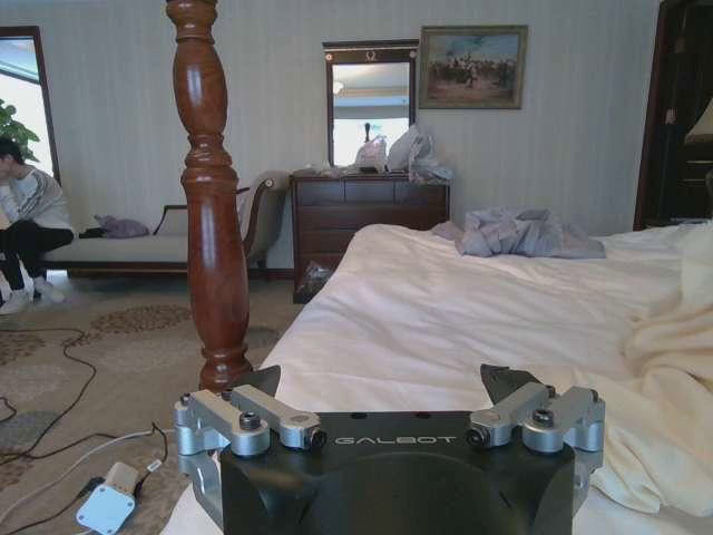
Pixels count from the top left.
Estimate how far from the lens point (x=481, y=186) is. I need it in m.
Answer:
3.631
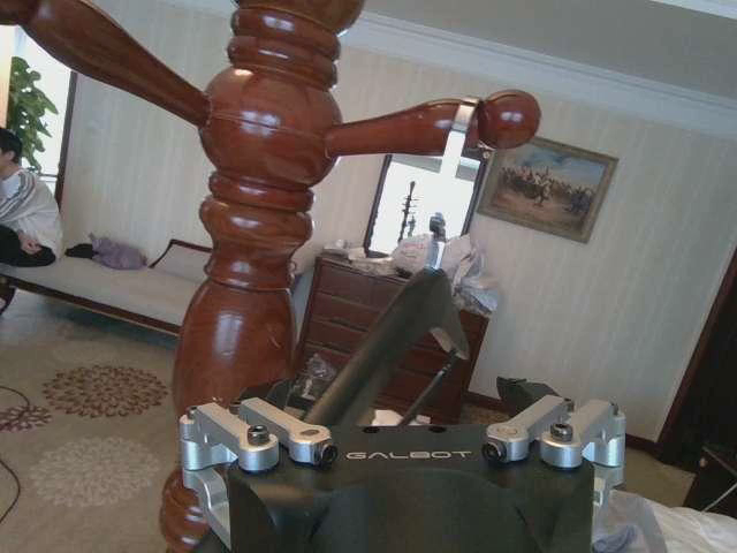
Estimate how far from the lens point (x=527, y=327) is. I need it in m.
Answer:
3.367
